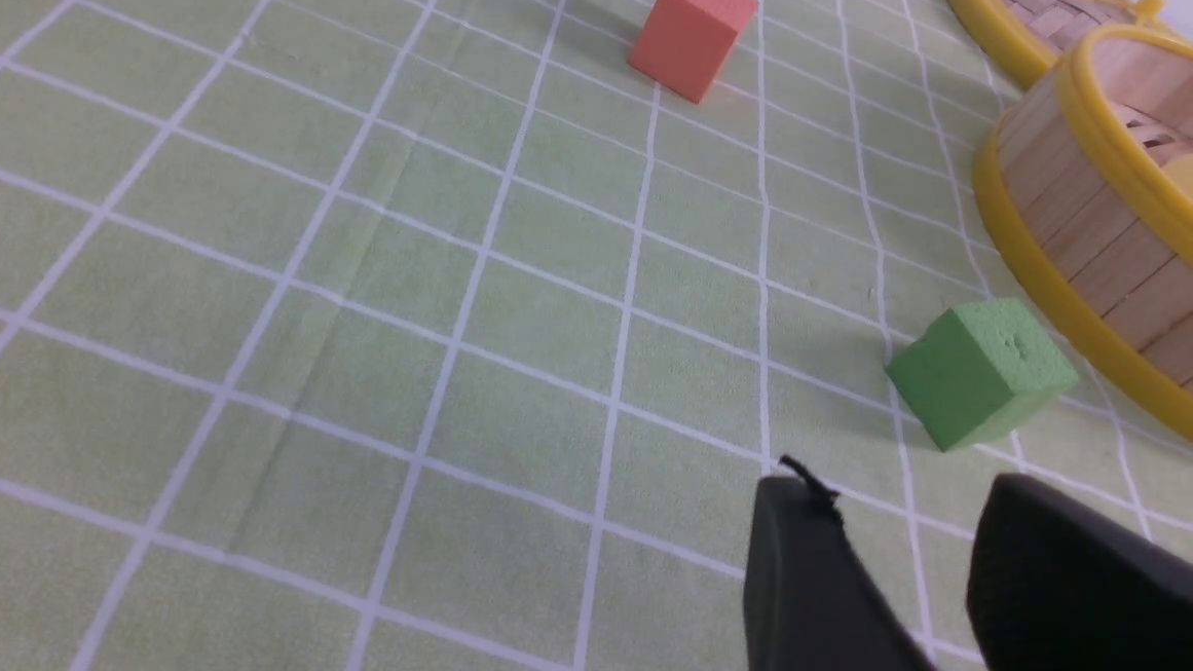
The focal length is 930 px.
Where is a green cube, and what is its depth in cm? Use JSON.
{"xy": [984, 369], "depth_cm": 29.6}
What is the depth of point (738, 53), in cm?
45.4
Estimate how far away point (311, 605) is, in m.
0.21
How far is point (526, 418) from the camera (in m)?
0.26
